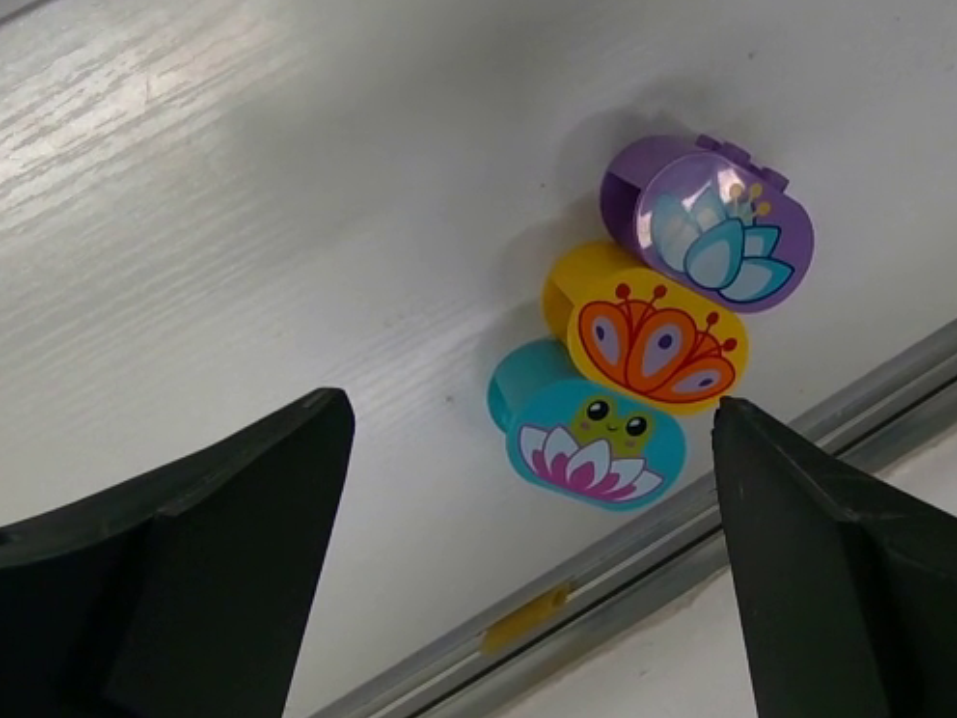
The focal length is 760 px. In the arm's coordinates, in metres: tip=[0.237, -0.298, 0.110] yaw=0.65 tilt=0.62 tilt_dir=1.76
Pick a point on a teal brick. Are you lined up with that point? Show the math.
Teal brick: pixel (585, 423)
Going straight down, the gripper lands at: (445, 279)
Offset right in the picture ≈ 0.036 m
Offset up in the picture ≈ -0.041 m
Picture right, in the arm's axes = (cos(yaw), sin(yaw)) = (cos(0.65), sin(0.65)) = (0.796, 0.605)
Picture up, in the arm's axes = (-sin(yaw), cos(yaw)) = (-0.605, 0.796)
Move = offset right × picture right + offset up × picture up = 0.036 × (0.796, 0.605) + (-0.041) × (-0.605, 0.796) = (0.053, -0.011) m
Goal = tip + move = (0.237, -0.298) + (0.053, -0.011) = (0.290, -0.309) m
Length of the move = √(0.053² + (-0.011)²) = 0.054 m
Lined up (within 0.02 m)? 0.054 ≥ 0.02, so no
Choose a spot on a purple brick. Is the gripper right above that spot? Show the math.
Purple brick: pixel (710, 224)
Going straight down, the gripper lands at: (445, 279)
Offset right in the picture ≈ 0.073 m
Offset up in the picture ≈ 0.020 m
Picture right, in the arm's axes = (cos(yaw), sin(yaw)) = (cos(0.65), sin(0.65)) = (0.796, 0.605)
Picture up, in the arm's axes = (-sin(yaw), cos(yaw)) = (-0.605, 0.796)
Move = offset right × picture right + offset up × picture up = 0.073 × (0.796, 0.605) + 0.020 × (-0.605, 0.796) = (0.046, 0.060) m
Goal = tip + move = (0.237, -0.298) + (0.046, 0.060) = (0.283, -0.238) m
Length of the move = √(0.046² + 0.060²) = 0.076 m
Lined up (within 0.02 m)? 0.076 ≥ 0.02, so no
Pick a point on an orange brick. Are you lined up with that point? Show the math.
Orange brick: pixel (647, 325)
Going straight down, the gripper lands at: (445, 279)
Offset right in the picture ≈ 0.055 m
Offset up in the picture ≈ -0.010 m
Picture right, in the arm's axes = (cos(yaw), sin(yaw)) = (cos(0.65), sin(0.65)) = (0.796, 0.605)
Picture up, in the arm's axes = (-sin(yaw), cos(yaw)) = (-0.605, 0.796)
Move = offset right × picture right + offset up × picture up = 0.055 × (0.796, 0.605) + (-0.010) × (-0.605, 0.796) = (0.050, 0.025) m
Goal = tip + move = (0.237, -0.298) + (0.050, 0.025) = (0.287, -0.273) m
Length of the move = √(0.050² + 0.025²) = 0.056 m
Lined up (within 0.02 m)? 0.056 ≥ 0.02, so no
